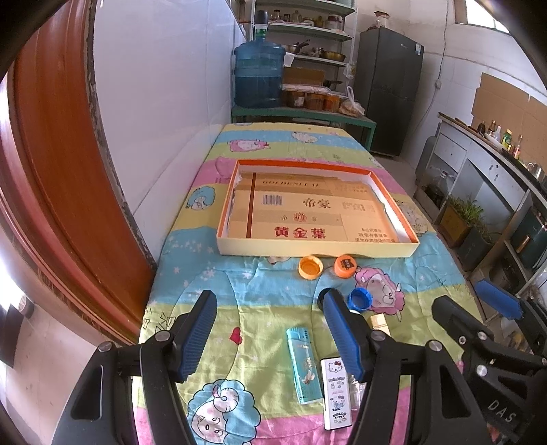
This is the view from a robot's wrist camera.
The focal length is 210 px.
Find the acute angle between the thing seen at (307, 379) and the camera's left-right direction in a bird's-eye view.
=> Roughly 82 degrees
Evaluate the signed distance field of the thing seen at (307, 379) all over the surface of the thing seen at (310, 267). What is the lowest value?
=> Roughly 7 cm
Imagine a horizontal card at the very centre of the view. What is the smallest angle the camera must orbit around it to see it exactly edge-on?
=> Roughly 41 degrees
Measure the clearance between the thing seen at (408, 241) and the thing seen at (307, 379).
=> Roughly 10 cm
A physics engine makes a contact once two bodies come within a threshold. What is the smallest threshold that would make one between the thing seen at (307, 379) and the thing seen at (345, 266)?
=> Roughly 9 cm
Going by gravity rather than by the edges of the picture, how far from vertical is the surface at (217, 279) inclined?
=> Roughly 90 degrees
